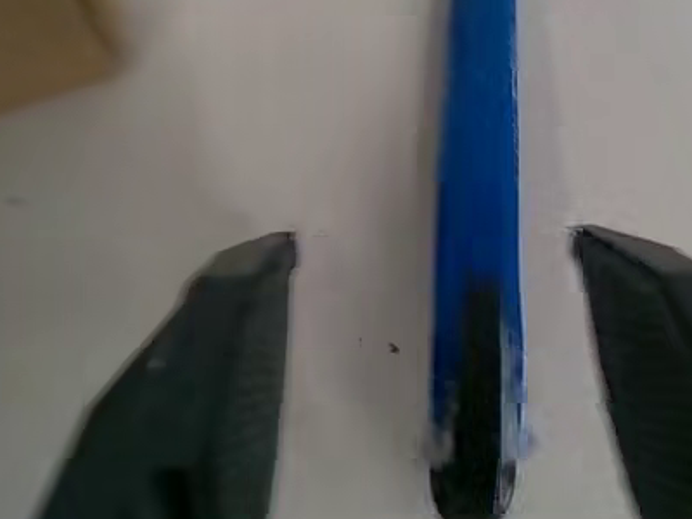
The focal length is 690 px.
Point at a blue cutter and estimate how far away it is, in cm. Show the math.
Pixel: (481, 175)
Edges: (436, 191), (518, 191)
Apparent size = 518 − 436 = 82 px
True size ≈ 1.5 cm
Distance from the camera = focal length × true size ÷ apparent size = 690 × 1.5 ÷ 82 = 12.6 cm
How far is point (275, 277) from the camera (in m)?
0.089
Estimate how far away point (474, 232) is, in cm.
12.1
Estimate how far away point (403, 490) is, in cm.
10.9
